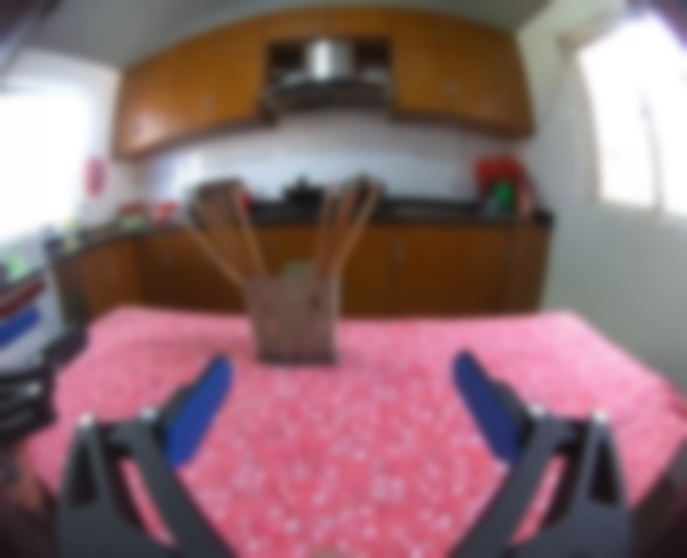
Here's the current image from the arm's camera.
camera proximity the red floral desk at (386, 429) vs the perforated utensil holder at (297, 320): The red floral desk
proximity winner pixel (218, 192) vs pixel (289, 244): Pixel (289, 244)
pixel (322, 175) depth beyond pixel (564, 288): 0.64 metres
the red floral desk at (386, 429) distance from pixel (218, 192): 2.17 metres
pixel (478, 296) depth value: 1.57 metres
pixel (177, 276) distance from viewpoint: 1.61 metres
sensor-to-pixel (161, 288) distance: 1.65 metres
